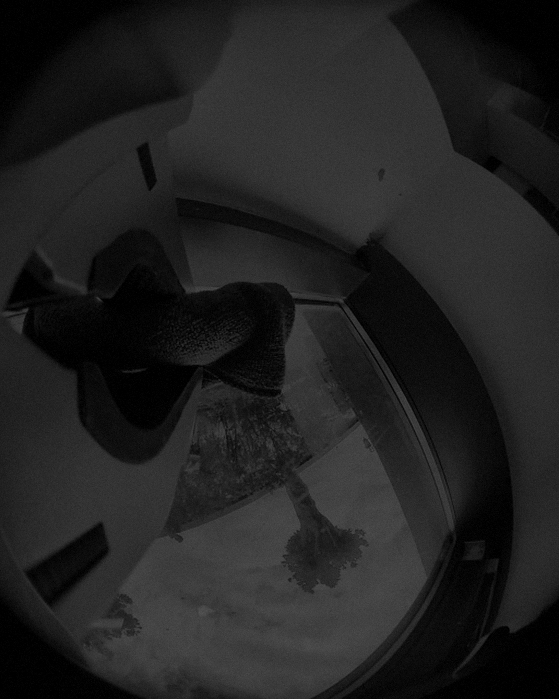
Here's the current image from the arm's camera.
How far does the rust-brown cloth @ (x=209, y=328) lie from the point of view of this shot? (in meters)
0.075
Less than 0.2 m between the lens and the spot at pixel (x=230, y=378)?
yes
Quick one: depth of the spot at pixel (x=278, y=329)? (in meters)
0.094
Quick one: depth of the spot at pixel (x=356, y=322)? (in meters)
0.290
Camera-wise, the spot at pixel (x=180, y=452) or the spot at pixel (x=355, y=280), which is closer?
spot at pixel (x=180, y=452)
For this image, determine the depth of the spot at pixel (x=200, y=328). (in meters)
0.074
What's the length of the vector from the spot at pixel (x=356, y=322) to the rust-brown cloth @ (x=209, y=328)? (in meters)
0.279
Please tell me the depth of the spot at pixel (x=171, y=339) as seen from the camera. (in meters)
0.070
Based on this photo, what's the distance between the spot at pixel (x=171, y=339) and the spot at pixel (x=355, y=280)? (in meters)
0.281
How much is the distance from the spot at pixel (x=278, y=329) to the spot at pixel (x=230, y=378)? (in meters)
0.040
